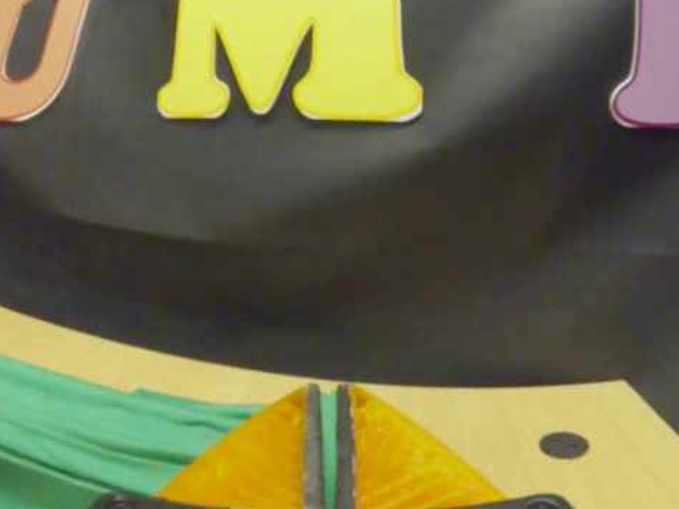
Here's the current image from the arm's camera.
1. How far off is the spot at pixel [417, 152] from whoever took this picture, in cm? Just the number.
47.8
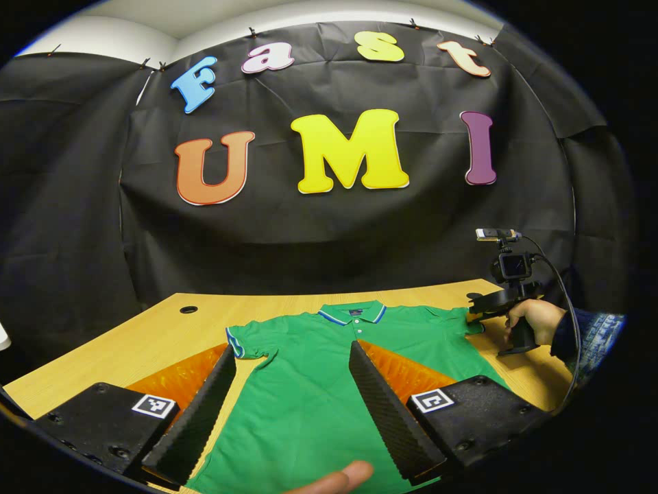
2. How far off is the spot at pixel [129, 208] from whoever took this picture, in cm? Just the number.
57.2
